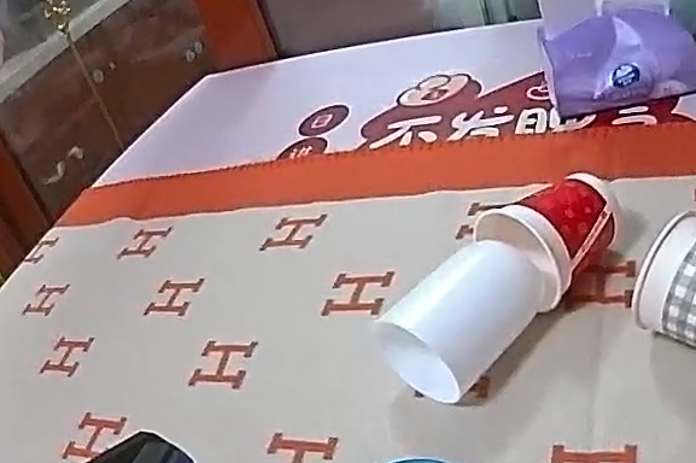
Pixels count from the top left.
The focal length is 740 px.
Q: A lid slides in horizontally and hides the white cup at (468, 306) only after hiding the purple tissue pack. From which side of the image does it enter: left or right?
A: right
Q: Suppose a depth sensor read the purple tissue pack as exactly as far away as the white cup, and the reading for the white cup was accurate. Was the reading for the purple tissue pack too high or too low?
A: too low
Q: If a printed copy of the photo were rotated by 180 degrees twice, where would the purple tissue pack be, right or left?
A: right
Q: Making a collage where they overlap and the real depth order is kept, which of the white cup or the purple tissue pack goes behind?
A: the purple tissue pack
